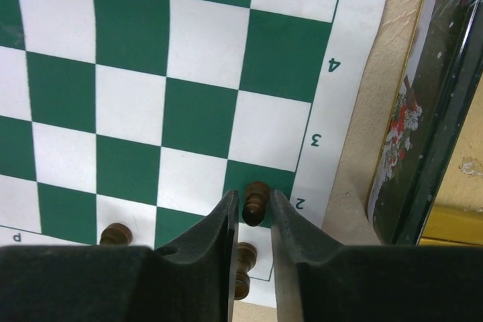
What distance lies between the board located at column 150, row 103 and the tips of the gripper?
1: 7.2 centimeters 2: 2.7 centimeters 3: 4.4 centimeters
1: 7.2 centimeters
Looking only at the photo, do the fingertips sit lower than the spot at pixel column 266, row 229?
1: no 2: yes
1: no
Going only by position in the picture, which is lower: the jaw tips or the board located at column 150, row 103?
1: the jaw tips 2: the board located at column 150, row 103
1: the jaw tips
